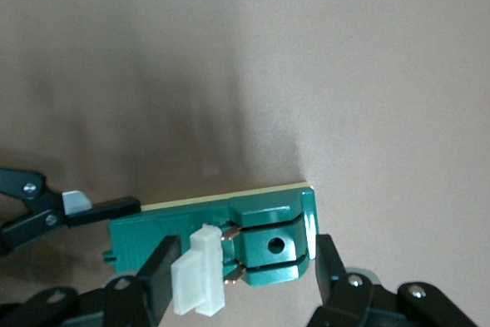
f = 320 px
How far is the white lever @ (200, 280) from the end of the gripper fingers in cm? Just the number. 3.2
